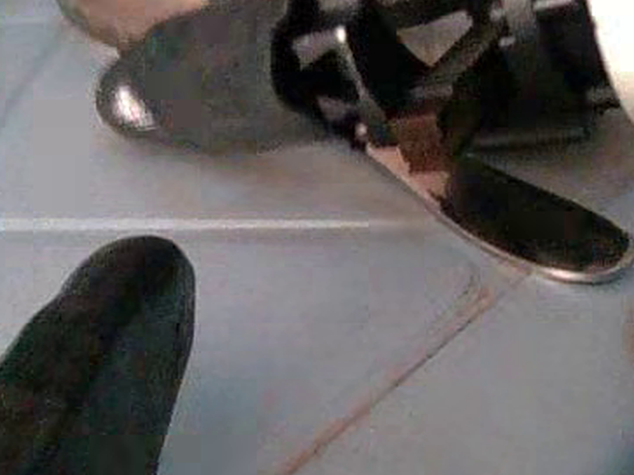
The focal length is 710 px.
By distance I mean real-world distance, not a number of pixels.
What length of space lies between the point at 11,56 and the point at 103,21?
1.67 inches

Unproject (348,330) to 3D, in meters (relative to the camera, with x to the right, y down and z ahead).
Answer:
(0.005, 0.016, 0.121)

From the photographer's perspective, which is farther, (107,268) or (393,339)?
(393,339)

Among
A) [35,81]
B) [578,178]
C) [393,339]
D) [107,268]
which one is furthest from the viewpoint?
[35,81]

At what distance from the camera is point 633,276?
12.0 centimetres

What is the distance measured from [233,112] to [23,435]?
83 millimetres

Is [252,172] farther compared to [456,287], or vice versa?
[252,172]

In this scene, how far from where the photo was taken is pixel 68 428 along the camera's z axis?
6.5 centimetres

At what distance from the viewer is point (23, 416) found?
6.5cm

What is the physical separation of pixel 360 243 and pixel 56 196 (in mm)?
74

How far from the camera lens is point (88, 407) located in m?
0.068

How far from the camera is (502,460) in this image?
3.91 inches

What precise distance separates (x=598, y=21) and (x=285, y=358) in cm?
7.1

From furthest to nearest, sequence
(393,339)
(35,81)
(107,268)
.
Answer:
(35,81) → (393,339) → (107,268)

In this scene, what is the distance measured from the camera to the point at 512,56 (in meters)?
0.112

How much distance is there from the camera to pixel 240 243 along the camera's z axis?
0.468 ft

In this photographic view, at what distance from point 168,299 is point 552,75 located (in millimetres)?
69

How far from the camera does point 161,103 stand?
0.152 meters

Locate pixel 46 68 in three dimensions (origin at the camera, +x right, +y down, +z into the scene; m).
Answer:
(-0.080, -0.050, 0.216)

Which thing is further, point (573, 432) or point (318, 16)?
point (318, 16)

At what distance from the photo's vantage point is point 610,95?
115mm

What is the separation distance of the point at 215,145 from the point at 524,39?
67 millimetres

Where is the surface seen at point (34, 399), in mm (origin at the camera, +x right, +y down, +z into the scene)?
(-26, 15, 66)
